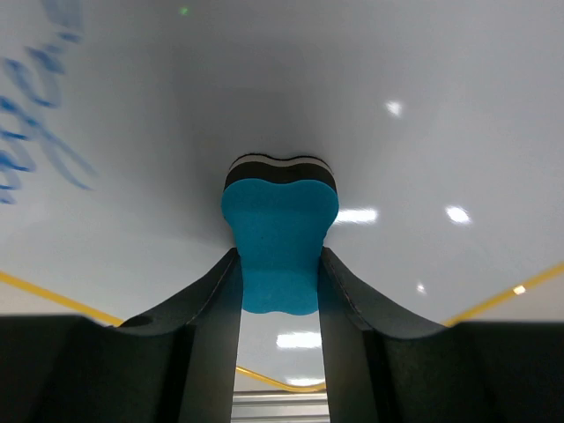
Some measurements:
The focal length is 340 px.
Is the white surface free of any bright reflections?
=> No, the white surface shows several bright reflections.
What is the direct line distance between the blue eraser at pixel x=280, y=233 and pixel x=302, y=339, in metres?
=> roughly 0.104 meters
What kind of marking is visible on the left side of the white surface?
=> Blue handwritten script
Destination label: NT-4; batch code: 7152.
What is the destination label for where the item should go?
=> The destination label is NT-4.
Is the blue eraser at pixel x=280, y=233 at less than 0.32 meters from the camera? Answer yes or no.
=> yes
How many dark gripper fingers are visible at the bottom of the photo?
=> There are two dark gripper fingers visible.
